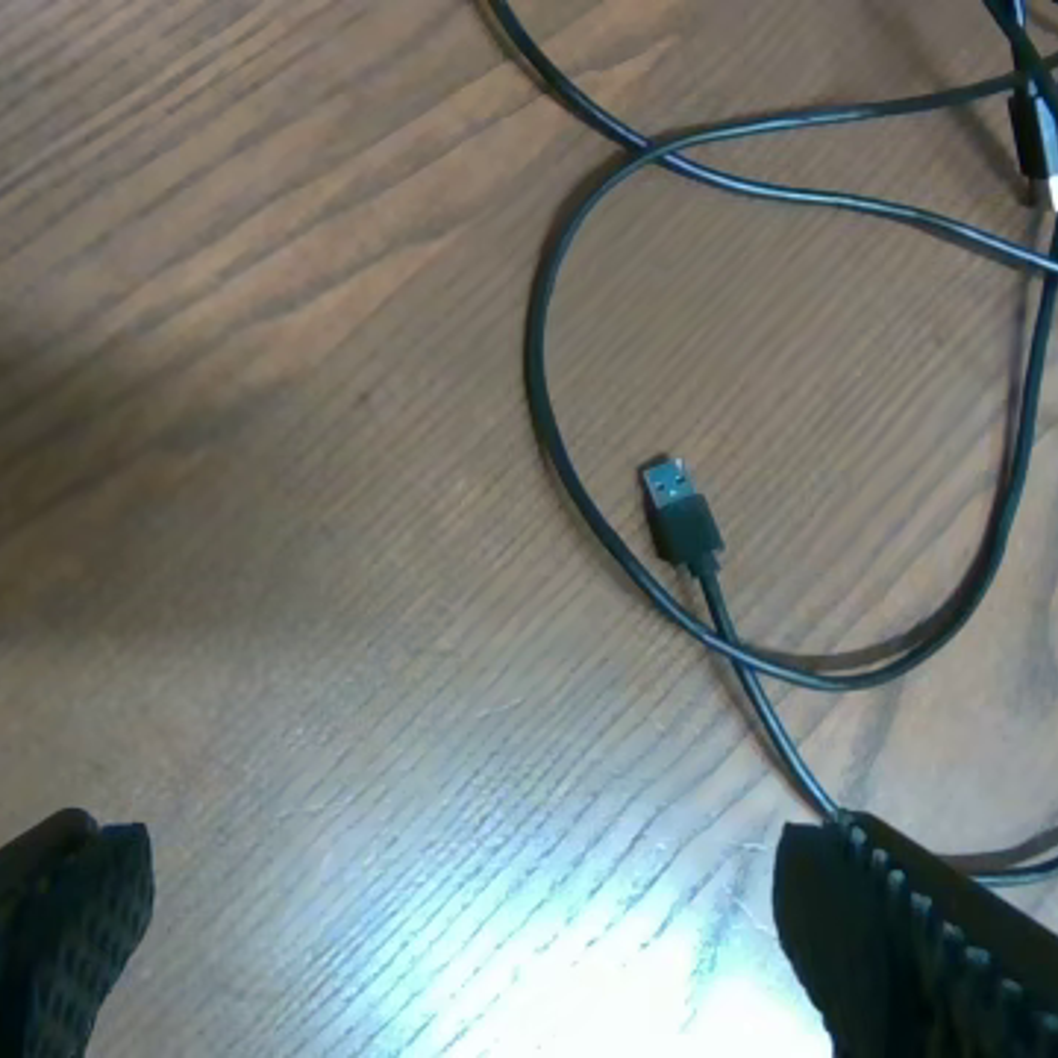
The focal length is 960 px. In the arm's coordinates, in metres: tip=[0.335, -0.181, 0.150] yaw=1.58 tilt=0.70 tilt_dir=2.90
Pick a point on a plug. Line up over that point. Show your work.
Plug: at (680, 506)
Going straight down, the gripper lands at: (339, 789)
Error right in the picture ≈ 0.092 m
Error up in the picture ≈ 0.078 m
Picture right, in the arm's axes = (cos(yaw), sin(yaw)) = (cos(1.58), sin(1.58)) = (-0.009, 1.000)
Picture up, in the arm's axes = (-sin(yaw), cos(yaw)) = (-1.000, -0.009)
Move = error right × picture right + error up × picture up = 0.092 × (-0.009, 1.000) + 0.078 × (-1.000, -0.009) = (-0.079, 0.091) m
New position = tip + move = (0.335, -0.181) + (-0.079, 0.091) = (0.256, -0.090) m
Distance to move = √((-0.079)² + 0.091²) = 0.121 m
Lined up already (within 0.02 m)? 0.121 ≥ 0.02, so no
